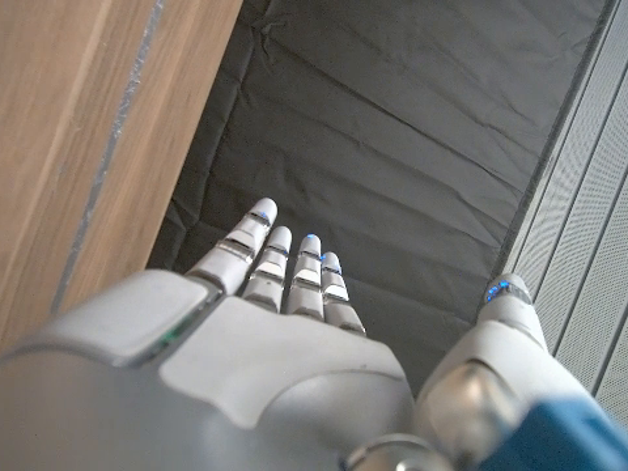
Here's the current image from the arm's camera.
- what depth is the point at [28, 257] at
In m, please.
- About 0.347 m from the camera.
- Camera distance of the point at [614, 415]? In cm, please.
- The point at [614, 415] sits about 89.4 cm away.
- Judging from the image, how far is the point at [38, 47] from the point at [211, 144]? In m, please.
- Roughly 0.390 m in a straight line.
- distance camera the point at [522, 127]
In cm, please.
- About 71.9 cm from the camera.
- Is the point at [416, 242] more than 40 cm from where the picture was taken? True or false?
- true
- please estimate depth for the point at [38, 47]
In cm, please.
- It's about 27.4 cm away.
